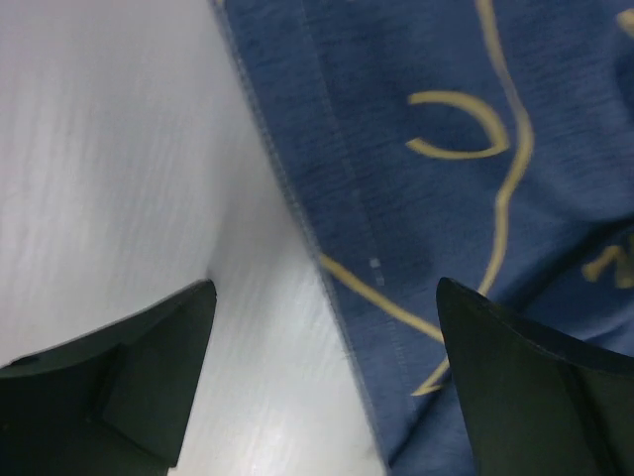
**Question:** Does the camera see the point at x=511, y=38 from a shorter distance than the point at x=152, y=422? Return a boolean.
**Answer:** false

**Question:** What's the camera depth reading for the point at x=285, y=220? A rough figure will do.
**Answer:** Somewhere near 14 cm.

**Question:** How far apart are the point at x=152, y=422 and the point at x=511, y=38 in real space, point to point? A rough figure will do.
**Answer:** About 16 cm.

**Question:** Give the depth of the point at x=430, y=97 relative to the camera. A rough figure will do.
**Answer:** I'd estimate 13 cm.

